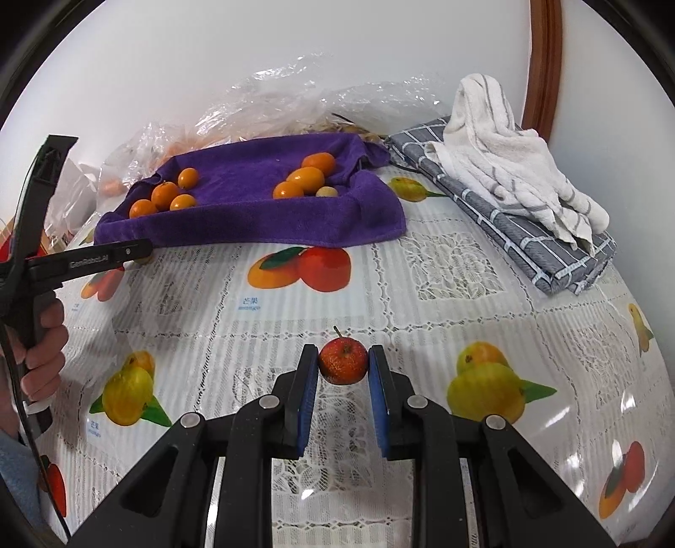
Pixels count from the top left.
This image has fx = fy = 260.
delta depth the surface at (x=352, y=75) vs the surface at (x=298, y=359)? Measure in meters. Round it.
0.20 m
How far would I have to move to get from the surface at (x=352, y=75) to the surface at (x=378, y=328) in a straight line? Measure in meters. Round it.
0.44 m
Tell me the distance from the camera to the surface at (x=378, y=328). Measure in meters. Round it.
0.17 m
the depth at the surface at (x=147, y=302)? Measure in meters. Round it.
0.19 m
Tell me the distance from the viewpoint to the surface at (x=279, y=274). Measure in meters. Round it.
0.20 m
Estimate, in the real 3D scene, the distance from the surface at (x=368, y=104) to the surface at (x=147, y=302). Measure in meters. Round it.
0.38 m
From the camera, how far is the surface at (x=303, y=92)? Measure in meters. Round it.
0.35 m
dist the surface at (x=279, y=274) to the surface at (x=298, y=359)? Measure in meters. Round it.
0.08 m
